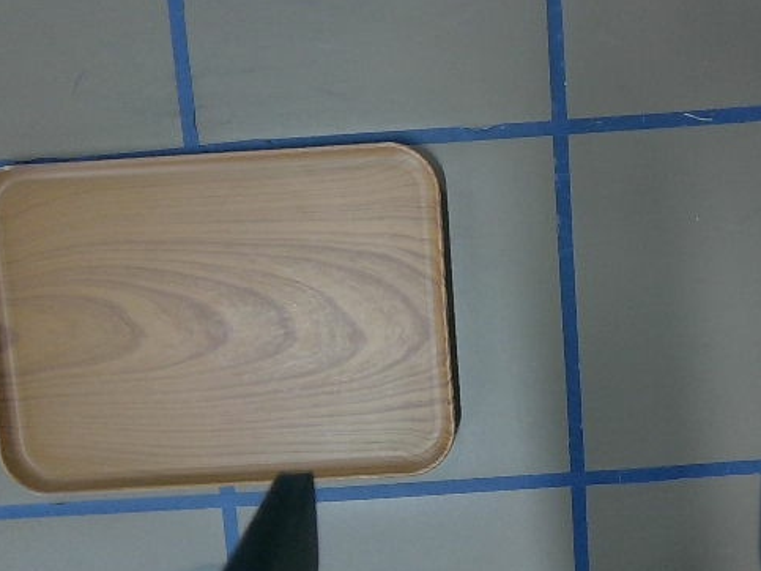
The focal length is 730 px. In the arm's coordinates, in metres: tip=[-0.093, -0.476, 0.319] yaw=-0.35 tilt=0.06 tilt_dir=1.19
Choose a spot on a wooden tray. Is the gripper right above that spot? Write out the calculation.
Wooden tray: pixel (221, 313)
Spot straight below the gripper: (499, 284)
Gap right in the image: about -0.189 m
Gap up in the image: about -0.016 m
Image right, in the arm's axes = (cos(yaw), sin(yaw)) = (cos(-0.35), sin(-0.35)) = (0.939, -0.343)
Image up, in the arm's axes = (-sin(yaw), cos(yaw)) = (0.343, 0.939)
Move = gap right * image right + gap up * image up = -0.189 * (0.939, -0.343) + (-0.016) * (0.343, 0.939) = (-0.183, 0.050) m
Goal = tip + move = (-0.093, -0.476) + (-0.183, 0.050) = (-0.276, -0.426) m
Length of the move = sqrt((-0.183)^2 + 0.050^2) = 0.190 m
Lined up (within 0.02 m)? 0.190 >= 0.02, so no
